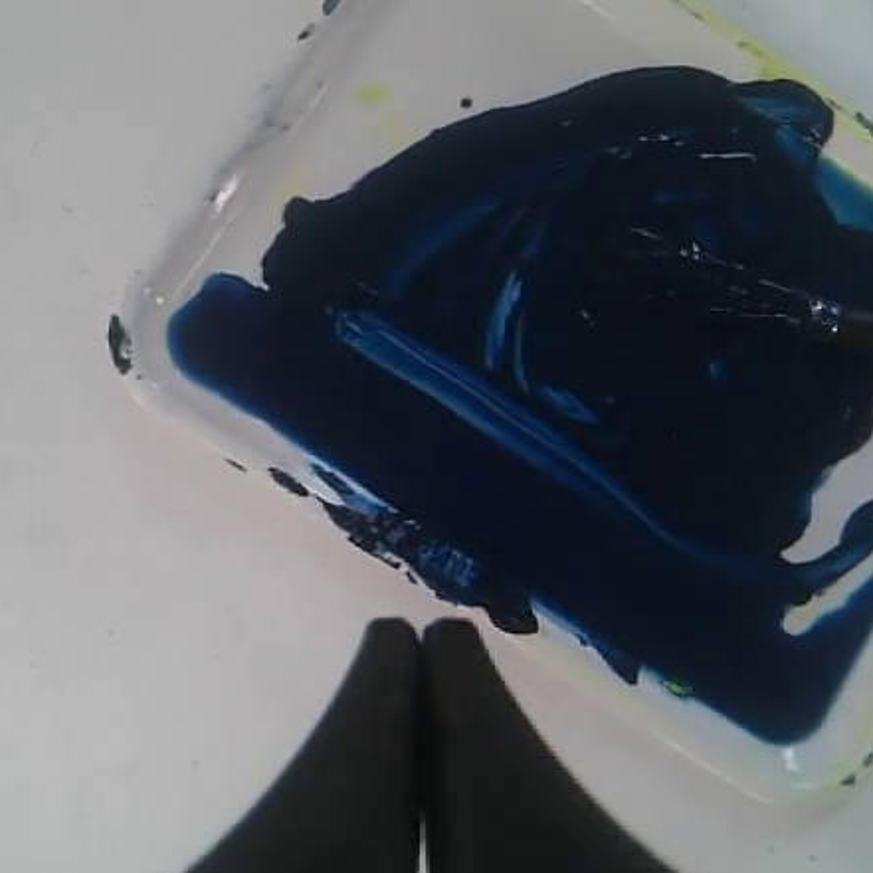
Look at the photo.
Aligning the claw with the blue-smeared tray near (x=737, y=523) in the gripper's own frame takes 9.9 centimetres right and 6.0 centimetres down.
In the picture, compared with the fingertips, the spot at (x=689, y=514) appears higher.
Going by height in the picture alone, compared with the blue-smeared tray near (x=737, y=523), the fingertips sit lower.
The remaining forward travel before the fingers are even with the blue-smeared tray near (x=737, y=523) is 17.0 centimetres.
